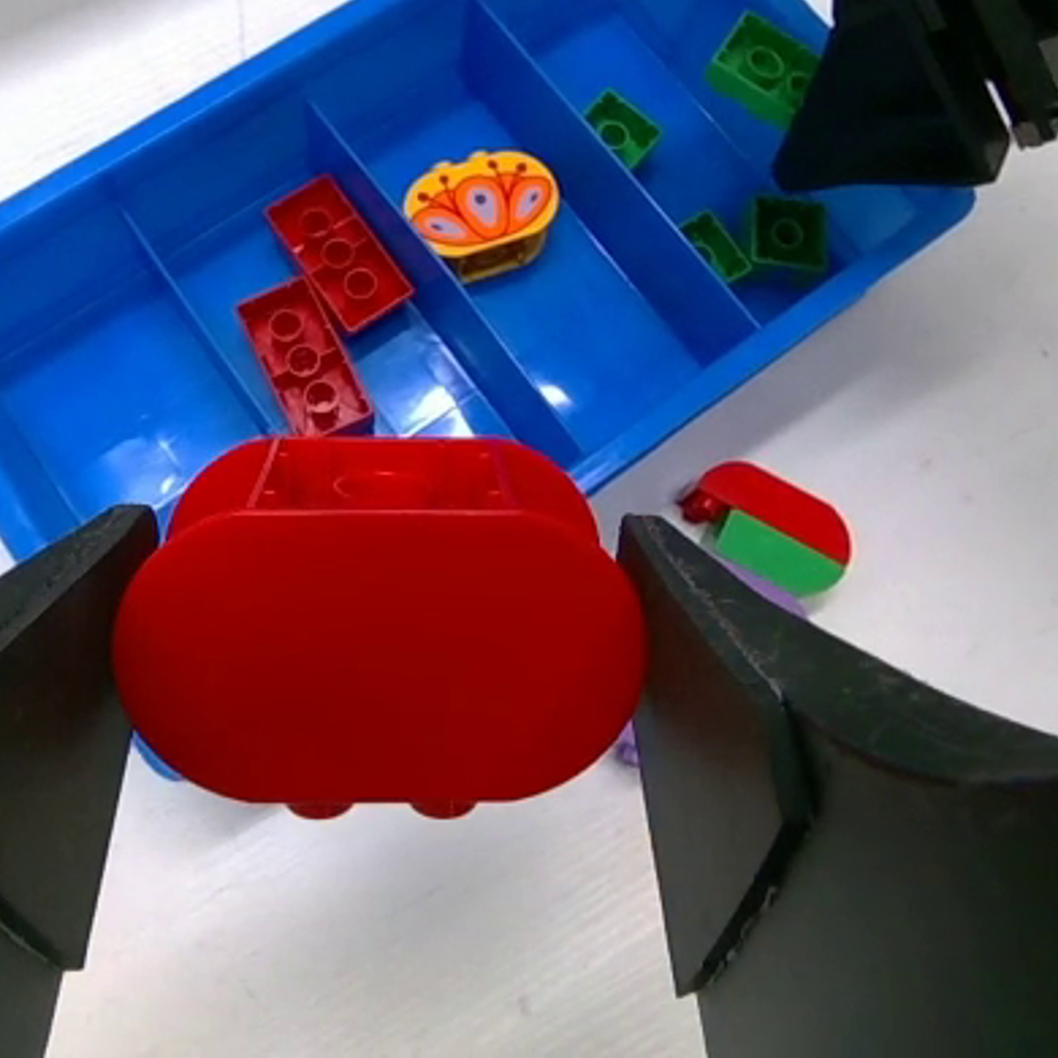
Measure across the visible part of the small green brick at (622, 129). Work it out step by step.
True span ≈ 3.2 cm
Edges: (592, 104), (648, 151)
Span in the image = √((648 − 592)² + (151 − 104)²) = 73 px
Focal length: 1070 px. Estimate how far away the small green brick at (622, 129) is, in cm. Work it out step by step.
Distance = focal length × true span ÷ span in the image = 1070 × 3.2 ÷ 73 = 46.9 cm
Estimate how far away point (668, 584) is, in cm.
11.5
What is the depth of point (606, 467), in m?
0.346
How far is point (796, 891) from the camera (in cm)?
7.7
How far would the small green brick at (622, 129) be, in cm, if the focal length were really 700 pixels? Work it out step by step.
Distance = focal length × true span ÷ span in the image = 700 × 3.2 ÷ 73 = 30.7 cm
